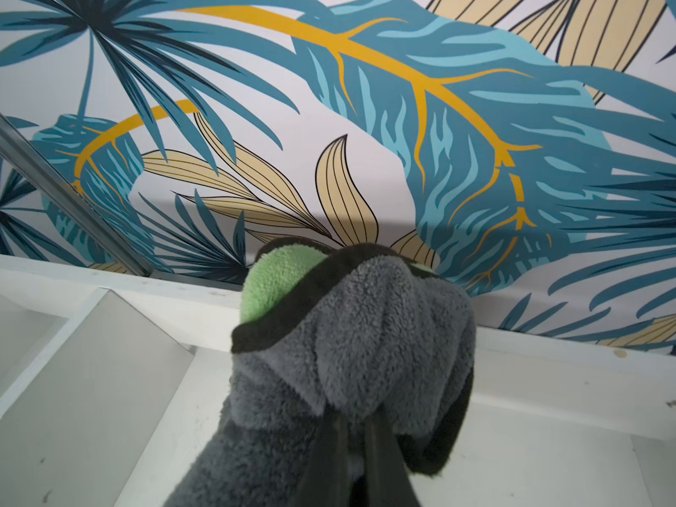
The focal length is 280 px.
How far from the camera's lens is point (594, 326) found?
447 mm

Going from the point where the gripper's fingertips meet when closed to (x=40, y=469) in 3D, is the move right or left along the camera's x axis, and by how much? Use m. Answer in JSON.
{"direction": "left", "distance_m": 0.182}

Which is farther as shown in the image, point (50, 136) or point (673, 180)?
point (50, 136)

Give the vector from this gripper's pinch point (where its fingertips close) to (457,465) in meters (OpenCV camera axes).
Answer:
(0.079, 0.093, 0.105)

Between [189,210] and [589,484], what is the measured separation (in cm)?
60.6

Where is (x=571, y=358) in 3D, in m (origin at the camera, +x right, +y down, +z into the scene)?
(0.114, 0.048, 0.131)

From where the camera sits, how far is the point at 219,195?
484 mm

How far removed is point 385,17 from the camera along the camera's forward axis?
25.0cm

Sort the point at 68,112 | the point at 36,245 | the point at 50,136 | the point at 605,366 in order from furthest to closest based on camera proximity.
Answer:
the point at 36,245 → the point at 50,136 → the point at 68,112 → the point at 605,366

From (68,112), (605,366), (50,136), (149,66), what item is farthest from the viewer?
(50,136)

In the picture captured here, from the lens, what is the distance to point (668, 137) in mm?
243

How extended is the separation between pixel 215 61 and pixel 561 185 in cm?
41.1

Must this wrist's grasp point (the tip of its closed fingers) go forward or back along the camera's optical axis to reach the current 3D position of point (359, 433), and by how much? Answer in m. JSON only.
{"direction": "back", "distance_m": 0.019}

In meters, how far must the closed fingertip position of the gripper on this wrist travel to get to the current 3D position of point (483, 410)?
0.175

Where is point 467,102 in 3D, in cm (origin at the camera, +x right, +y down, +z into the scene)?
(13.2, -14.2, 27.6)

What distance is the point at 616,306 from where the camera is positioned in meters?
0.402

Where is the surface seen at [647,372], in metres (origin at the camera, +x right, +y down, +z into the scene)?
(0.144, 0.052, 0.122)

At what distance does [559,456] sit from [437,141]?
284mm

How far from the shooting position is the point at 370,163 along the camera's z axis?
358mm

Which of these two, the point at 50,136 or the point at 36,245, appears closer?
the point at 50,136

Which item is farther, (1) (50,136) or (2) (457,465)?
(1) (50,136)

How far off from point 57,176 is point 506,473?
78.7 centimetres

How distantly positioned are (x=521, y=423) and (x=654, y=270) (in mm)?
323

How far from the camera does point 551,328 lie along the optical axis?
482 millimetres

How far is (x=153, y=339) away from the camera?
0.246 metres

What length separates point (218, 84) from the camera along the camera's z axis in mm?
344

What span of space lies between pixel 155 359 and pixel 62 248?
0.549 m
